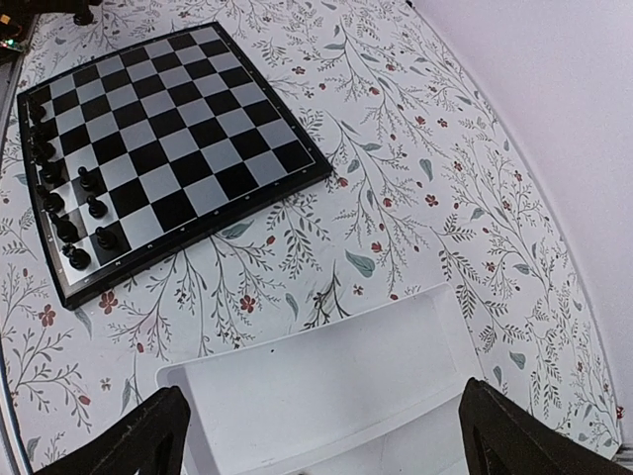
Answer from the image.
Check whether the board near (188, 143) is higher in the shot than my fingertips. yes
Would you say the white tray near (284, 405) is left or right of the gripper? left
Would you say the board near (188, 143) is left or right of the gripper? left
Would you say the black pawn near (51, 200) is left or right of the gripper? left
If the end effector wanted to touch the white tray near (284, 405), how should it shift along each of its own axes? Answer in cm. 2.8 to the left; 14.6 down; 10.6 forward
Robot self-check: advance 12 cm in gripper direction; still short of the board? yes
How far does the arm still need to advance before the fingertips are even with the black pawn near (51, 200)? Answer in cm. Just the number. 16.5
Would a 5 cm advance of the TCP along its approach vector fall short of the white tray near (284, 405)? yes
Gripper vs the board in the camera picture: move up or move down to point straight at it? up
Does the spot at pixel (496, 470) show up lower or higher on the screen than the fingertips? lower
